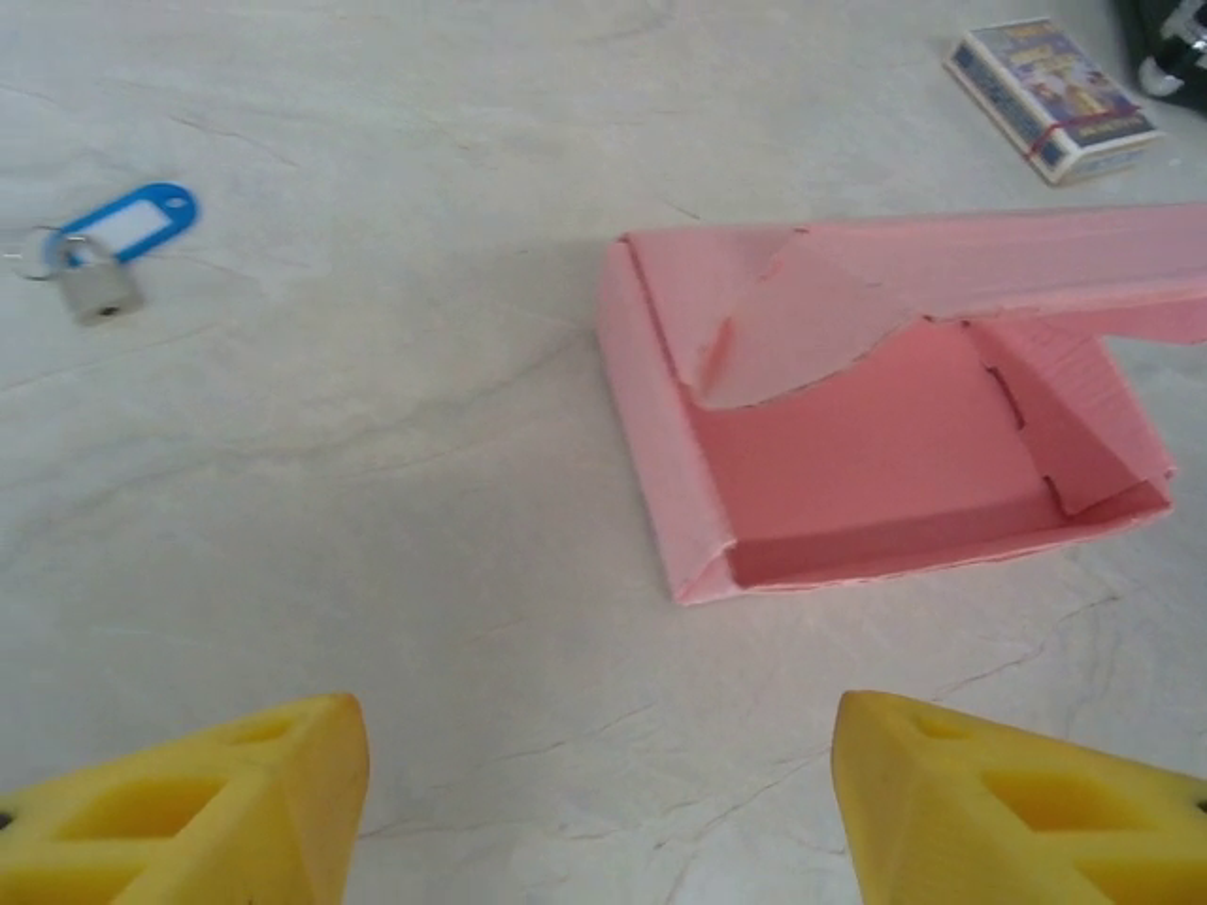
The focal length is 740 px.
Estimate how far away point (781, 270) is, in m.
0.129
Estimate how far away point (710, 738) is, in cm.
20.1
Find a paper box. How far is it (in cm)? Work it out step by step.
Position in the image: (887, 474)
Edge pixels: (621, 418), (1134, 394)
Size in pixels = √((1134 − 621)² + (418 − 394)²) = 514 px
True size ≈ 16.0 cm
Distance from the camera = focal length × true size / size in pixels = 740 × 16.0 / 514 = 23.0 cm
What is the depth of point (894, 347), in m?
0.276
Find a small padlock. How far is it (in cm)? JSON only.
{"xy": [102, 291], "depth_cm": 22.8}
